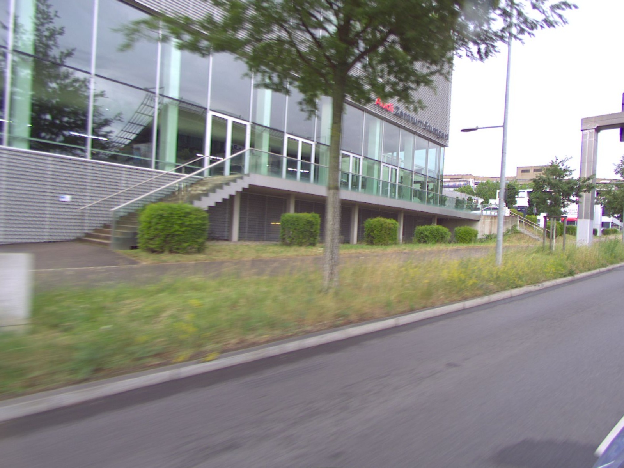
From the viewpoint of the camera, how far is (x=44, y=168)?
14403 millimetres

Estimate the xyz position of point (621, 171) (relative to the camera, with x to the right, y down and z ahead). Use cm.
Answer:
(2599, -509, 3120)

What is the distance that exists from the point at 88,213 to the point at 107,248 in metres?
3.94

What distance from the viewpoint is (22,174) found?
13.9m

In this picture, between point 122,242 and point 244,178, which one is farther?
point 244,178

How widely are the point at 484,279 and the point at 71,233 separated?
1453 cm

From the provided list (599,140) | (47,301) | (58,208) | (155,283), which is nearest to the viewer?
(47,301)

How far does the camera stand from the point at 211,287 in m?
6.89

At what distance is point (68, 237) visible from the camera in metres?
15.0

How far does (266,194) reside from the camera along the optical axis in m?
21.4

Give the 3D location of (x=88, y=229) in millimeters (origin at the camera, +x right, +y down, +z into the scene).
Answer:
(-8649, -187, 15472)

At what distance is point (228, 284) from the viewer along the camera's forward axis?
24.4ft

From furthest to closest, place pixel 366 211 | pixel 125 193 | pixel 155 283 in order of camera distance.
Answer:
pixel 366 211
pixel 125 193
pixel 155 283

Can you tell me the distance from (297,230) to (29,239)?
960 cm

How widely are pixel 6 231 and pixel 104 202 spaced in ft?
10.6

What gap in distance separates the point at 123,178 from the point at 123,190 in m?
0.55

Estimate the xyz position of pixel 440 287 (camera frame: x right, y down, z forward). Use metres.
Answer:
(2.66, 1.06, 7.88)

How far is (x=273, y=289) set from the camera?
7.22 meters

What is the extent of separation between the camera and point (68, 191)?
14961 mm

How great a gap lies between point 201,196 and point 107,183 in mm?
4297

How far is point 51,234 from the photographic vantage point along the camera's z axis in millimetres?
14638

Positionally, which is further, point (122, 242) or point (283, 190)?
point (283, 190)
